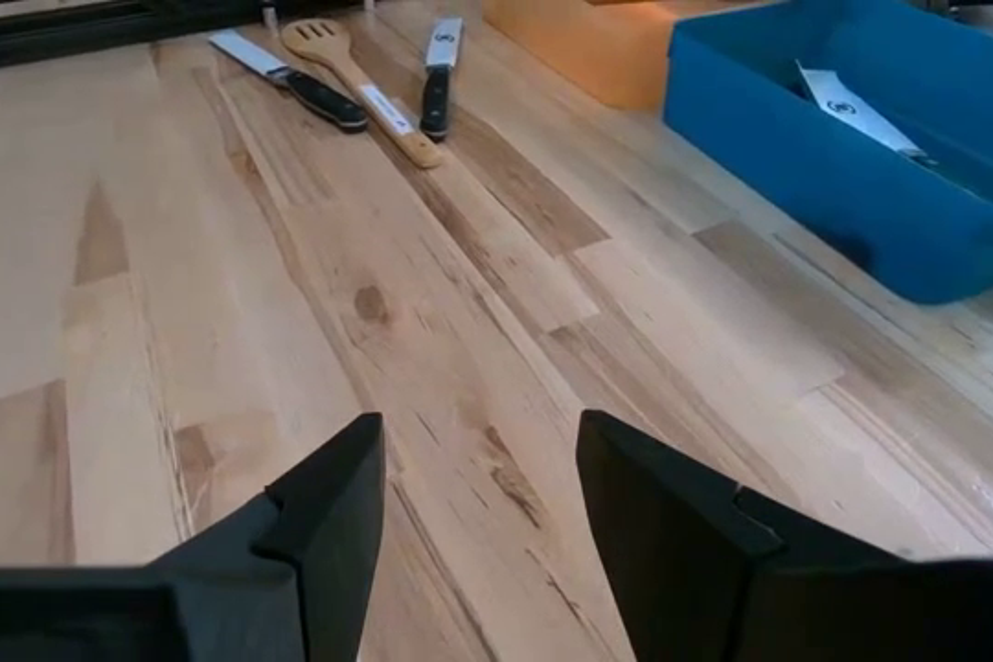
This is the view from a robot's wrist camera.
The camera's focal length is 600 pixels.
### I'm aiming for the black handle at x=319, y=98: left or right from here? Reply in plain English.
The lateral correction needed for the black handle at x=319, y=98 is to the left.

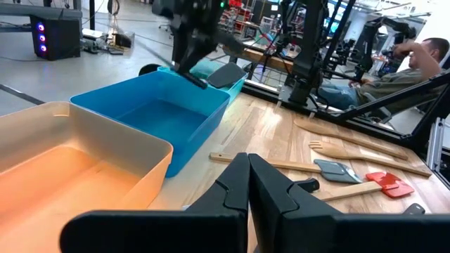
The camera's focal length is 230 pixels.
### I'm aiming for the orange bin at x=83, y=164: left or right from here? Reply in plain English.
The lateral correction needed for the orange bin at x=83, y=164 is to the left.

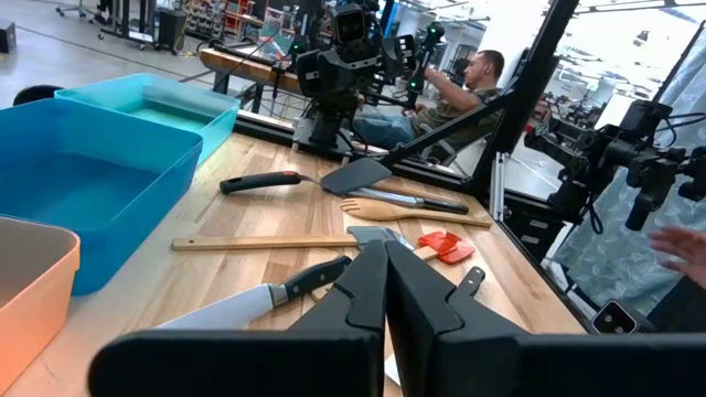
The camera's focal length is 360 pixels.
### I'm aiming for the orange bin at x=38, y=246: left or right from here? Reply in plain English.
The lateral correction needed for the orange bin at x=38, y=246 is to the left.

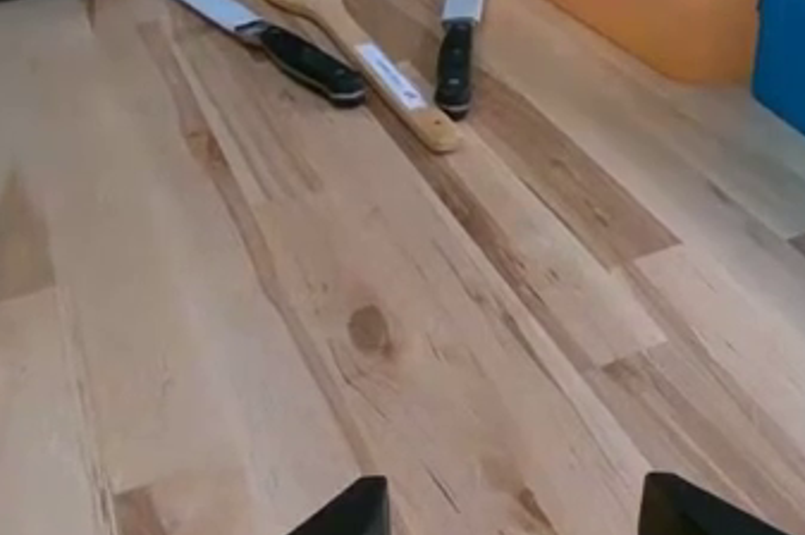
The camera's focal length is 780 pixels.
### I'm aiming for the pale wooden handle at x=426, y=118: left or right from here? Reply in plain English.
The lateral correction needed for the pale wooden handle at x=426, y=118 is to the left.

